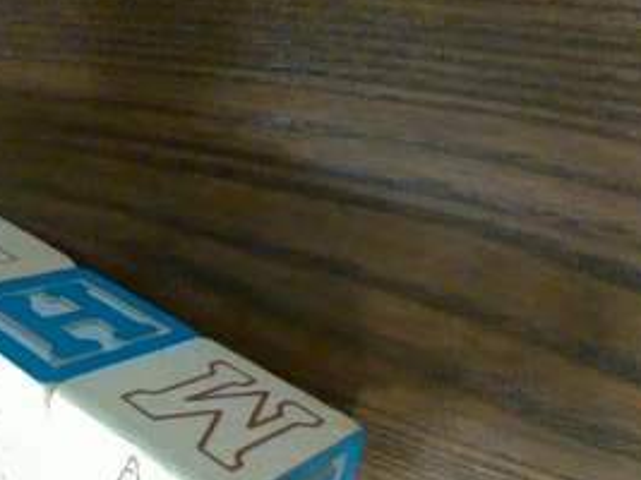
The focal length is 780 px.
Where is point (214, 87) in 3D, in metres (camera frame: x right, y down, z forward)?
(-0.016, -0.023, 0.119)

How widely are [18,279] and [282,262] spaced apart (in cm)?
4.2

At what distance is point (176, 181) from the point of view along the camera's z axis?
0.13 metres

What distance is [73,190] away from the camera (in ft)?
0.45

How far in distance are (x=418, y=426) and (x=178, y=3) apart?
73 mm

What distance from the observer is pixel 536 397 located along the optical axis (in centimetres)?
10.3

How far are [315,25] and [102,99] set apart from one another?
0.137 ft

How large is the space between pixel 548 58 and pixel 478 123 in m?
0.01

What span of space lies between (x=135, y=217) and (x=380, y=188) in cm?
4.5

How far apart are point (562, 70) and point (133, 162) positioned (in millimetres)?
69

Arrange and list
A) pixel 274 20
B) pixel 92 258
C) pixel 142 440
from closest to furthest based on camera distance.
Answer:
pixel 142 440, pixel 274 20, pixel 92 258

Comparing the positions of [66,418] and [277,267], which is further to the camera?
[277,267]

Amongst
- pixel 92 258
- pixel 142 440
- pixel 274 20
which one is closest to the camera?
pixel 142 440

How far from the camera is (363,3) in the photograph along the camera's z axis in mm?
106

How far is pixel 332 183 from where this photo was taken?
113mm

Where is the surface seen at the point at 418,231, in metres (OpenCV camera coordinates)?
(0.013, -0.001, 0.107)

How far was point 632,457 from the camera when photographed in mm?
98

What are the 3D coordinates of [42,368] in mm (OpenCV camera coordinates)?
(-37, 17, 100)

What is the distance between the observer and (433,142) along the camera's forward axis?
105mm

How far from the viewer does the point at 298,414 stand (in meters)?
0.10

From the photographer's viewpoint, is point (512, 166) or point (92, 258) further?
point (92, 258)

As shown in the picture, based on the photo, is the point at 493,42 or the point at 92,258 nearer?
the point at 493,42

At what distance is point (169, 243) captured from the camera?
0.422ft
